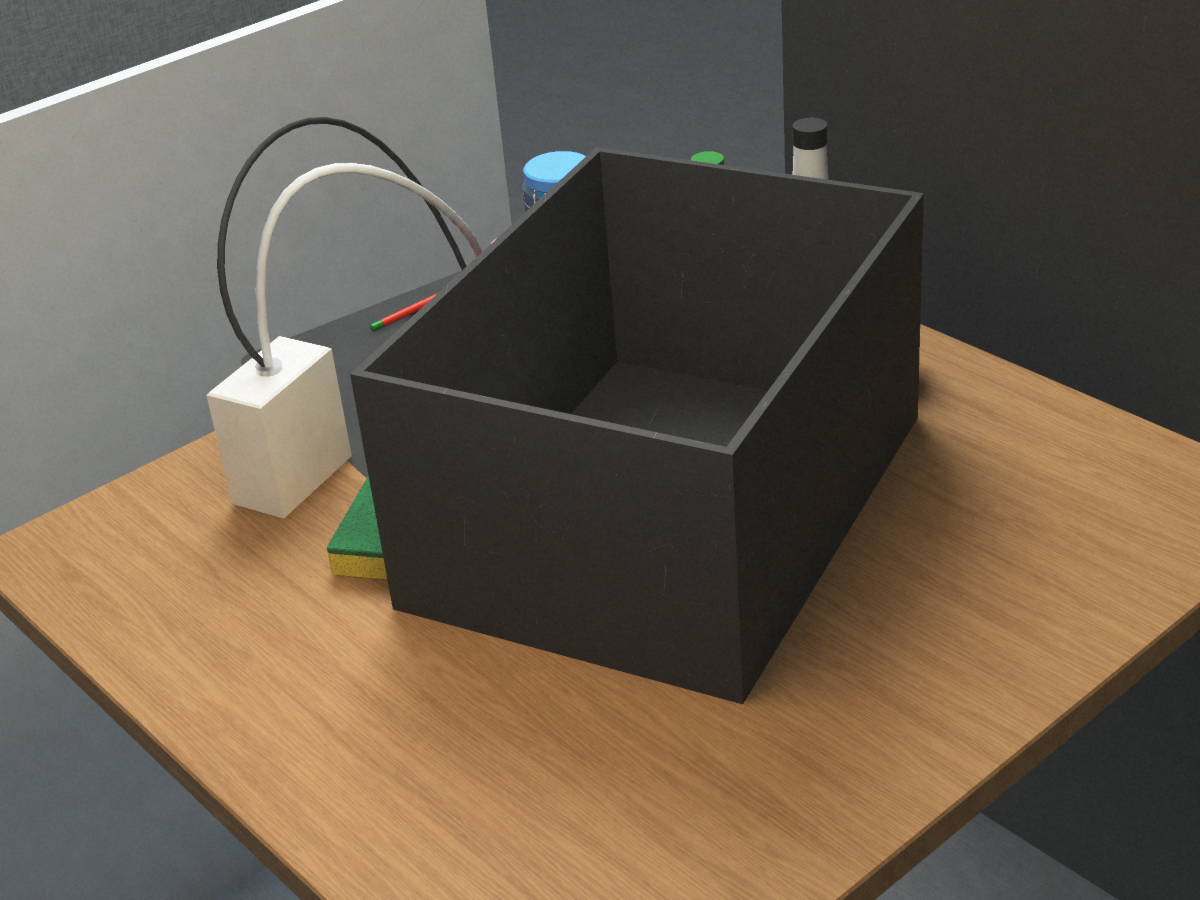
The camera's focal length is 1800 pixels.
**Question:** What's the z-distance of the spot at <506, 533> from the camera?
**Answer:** 1.32 m

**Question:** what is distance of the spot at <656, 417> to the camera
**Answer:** 1.62 m

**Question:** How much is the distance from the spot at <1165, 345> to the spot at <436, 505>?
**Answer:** 0.83 m

